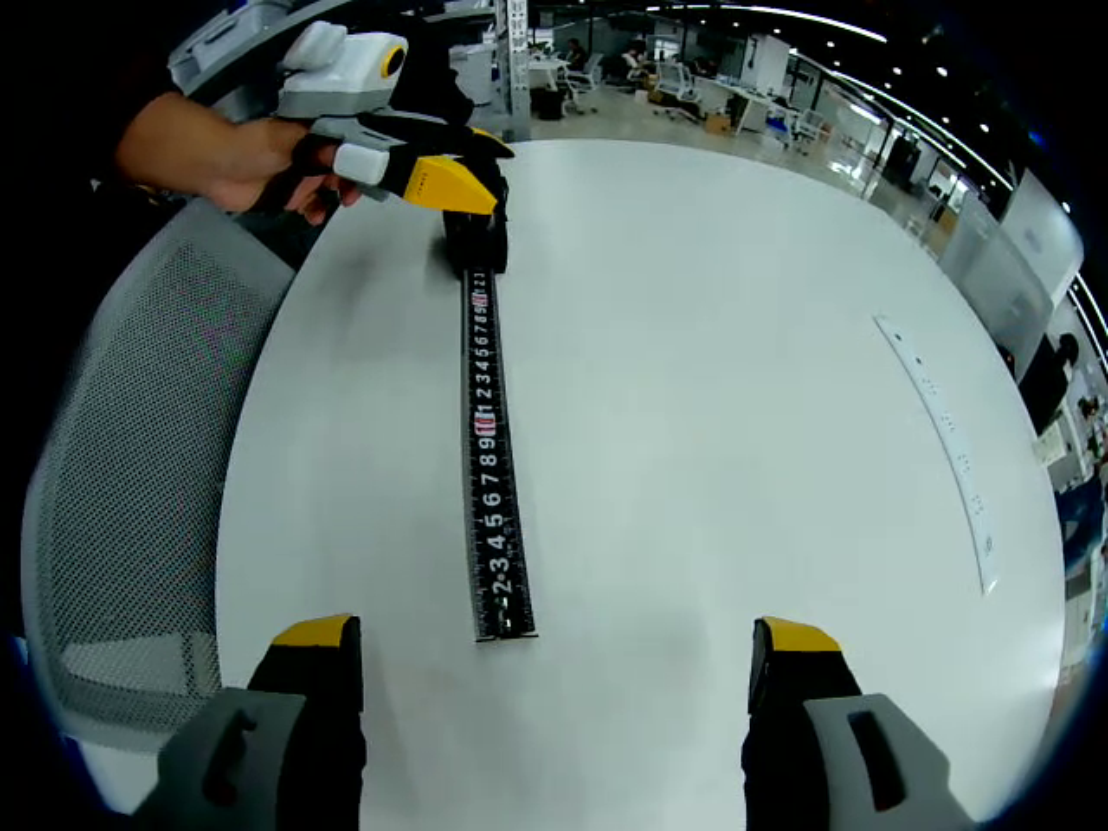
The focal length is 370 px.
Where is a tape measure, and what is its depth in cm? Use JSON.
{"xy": [497, 566], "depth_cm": 14.9}
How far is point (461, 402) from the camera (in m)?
0.196
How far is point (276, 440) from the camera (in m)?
0.188
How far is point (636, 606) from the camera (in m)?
0.150
